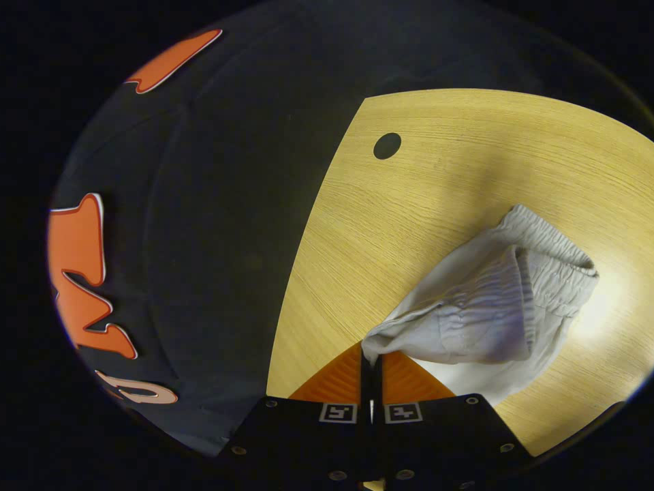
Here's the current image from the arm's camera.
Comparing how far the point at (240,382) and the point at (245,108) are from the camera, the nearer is the point at (245,108).
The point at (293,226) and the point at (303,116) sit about 25cm from each other.
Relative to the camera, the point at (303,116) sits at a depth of 34cm.
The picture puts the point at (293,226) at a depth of 45cm.
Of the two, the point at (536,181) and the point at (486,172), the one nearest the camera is the point at (536,181).
